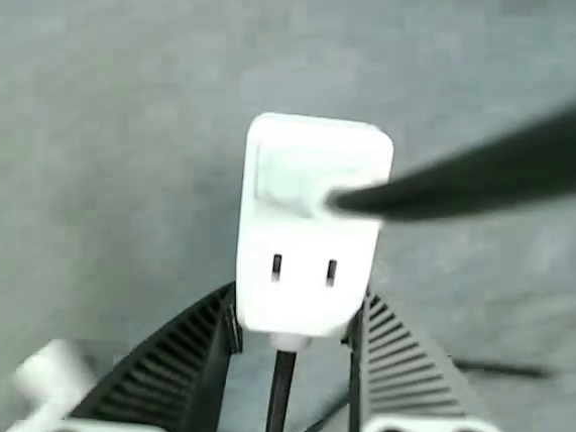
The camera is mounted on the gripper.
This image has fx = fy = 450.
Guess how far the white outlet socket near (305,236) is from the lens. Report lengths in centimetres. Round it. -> It's 10 centimetres away.
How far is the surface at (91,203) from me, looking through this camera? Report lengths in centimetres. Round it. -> About 22 centimetres.
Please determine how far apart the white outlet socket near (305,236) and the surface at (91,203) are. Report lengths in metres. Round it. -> That's roughly 0.15 metres.
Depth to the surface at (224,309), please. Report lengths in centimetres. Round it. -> 12 centimetres from the camera.
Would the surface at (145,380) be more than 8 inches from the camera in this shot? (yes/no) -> no
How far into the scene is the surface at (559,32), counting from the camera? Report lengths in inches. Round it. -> It's 6 inches away.
